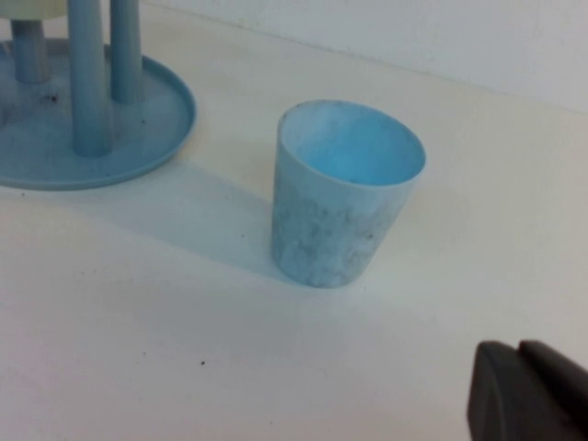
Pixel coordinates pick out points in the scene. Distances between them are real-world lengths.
* **est. distance the spot at pixel 279,59 to the spot at pixel 449,169:** 7.9 inches
* **greater camera distance (the spot at pixel 347,118, the spot at pixel 449,169):** The spot at pixel 449,169
* **the spot at pixel 316,217 z-depth:** 11.1 inches
* **the spot at pixel 279,59 farther than the spot at pixel 335,223 by:** 10.2 inches
* **direct distance the spot at pixel 335,223–the spot at pixel 316,217:** 0.4 inches
* **farthest of the spot at pixel 495,215 and the spot at pixel 254,404:** The spot at pixel 495,215
